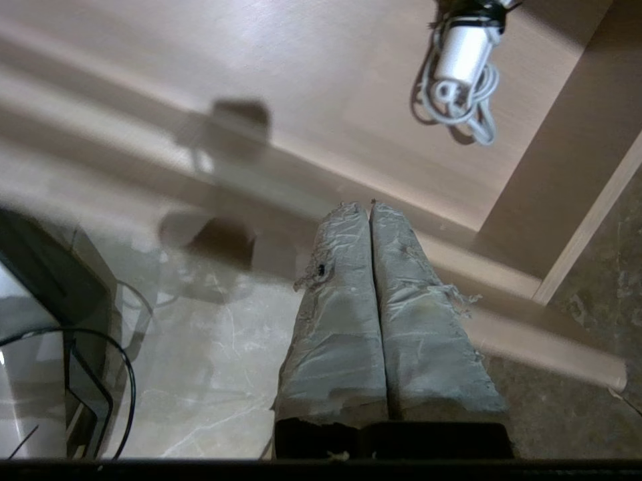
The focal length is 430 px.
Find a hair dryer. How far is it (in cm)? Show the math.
Position in the image: (460, 54)
Edge pixels: (424, 63), (497, 72)
Size in the image = √((497 - 424)² + (72 - 63)²) = 74 px
True size ≈ 6.9 cm
Distance from the camera = focal length · true size / size in the image = 430 · 6.9 / 74 = 40.1 cm
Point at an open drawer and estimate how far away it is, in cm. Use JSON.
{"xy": [578, 170], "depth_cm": 38.6}
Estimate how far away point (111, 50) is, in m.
0.346
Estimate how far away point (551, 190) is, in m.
0.407
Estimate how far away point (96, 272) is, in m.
0.672
